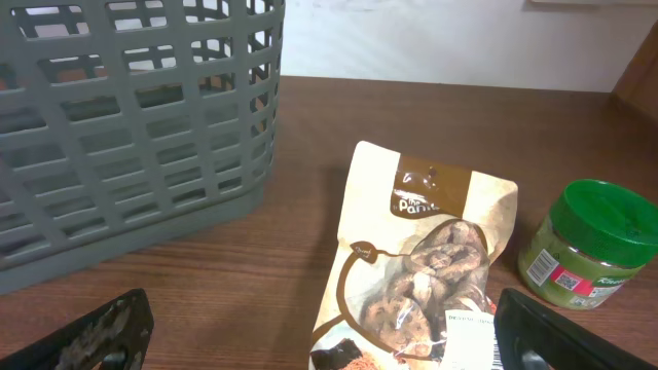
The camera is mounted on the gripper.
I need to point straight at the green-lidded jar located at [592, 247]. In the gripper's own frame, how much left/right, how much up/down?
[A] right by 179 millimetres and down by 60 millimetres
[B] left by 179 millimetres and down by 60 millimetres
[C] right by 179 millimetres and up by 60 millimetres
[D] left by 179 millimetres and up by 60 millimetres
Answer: [A]
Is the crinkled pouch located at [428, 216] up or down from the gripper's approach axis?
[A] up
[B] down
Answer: [B]
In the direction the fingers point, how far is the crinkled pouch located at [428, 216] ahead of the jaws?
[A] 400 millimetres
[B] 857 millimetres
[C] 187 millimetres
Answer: [C]
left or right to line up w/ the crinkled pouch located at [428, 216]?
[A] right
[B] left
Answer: [A]
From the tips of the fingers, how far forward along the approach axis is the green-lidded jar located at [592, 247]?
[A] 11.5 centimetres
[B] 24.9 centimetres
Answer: [A]
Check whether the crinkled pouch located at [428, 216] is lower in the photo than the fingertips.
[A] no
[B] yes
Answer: [A]
